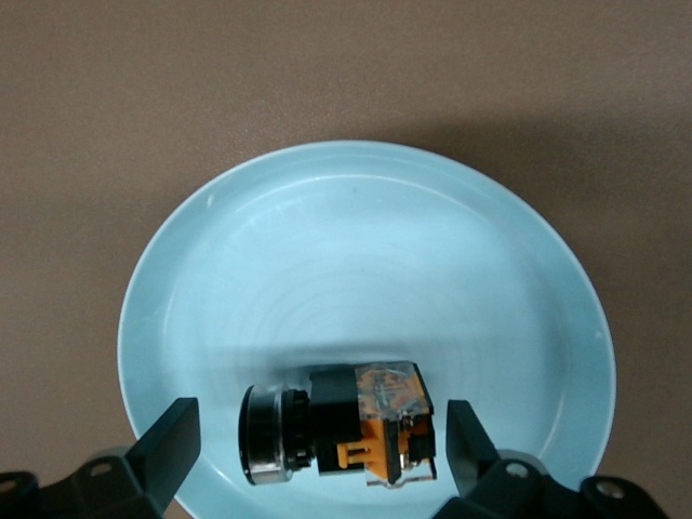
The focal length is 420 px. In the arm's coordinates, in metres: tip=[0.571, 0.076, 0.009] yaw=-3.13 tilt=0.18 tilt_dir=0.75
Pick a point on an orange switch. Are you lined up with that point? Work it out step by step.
Orange switch: pixel (357, 424)
Going straight down, the gripper lands at: (323, 422)
Offset right in the picture ≈ 0.016 m
Offset up in the picture ≈ 0.014 m
Picture right, in the arm's axes = (cos(yaw), sin(yaw)) = (cos(-3.13), sin(-3.13)) = (-1.000, -0.012)
Picture up, in the arm's axes = (-sin(yaw), cos(yaw)) = (0.012, -1.000)
Move = offset right × picture right + offset up × picture up = 0.016 × (-1.000, -0.012) + 0.014 × (0.012, -1.000) = (-0.016, -0.014) m
New position = tip + move = (0.571, 0.076) + (-0.016, -0.014) = (0.555, 0.062) m
Distance to move = √((-0.016)² + (-0.014)²) = 0.021 m
Lined up (within 0.02 m)? 0.021 ≥ 0.02, so no
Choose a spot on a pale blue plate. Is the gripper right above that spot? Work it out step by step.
Pale blue plate: pixel (357, 248)
Going straight down, the gripper lands at: (323, 422)
Offset right in the picture ≈ 0.014 m
Offset up in the picture ≈ 0.068 m
Picture right, in the arm's axes = (cos(yaw), sin(yaw)) = (cos(-3.13), sin(-3.13)) = (-1.000, -0.012)
Picture up, in the arm's axes = (-sin(yaw), cos(yaw)) = (0.012, -1.000)
Move = offset right × picture right + offset up × picture up = 0.014 × (-1.000, -0.012) + 0.068 × (0.012, -1.000) = (-0.013, -0.068) m
New position = tip + move = (0.571, 0.076) + (-0.013, -0.068) = (0.558, 0.008) m
Distance to move = √((-0.013)² + (-0.068)²) = 0.069 m
Lined up (within 0.02 m)? 0.069 ≥ 0.02, so no
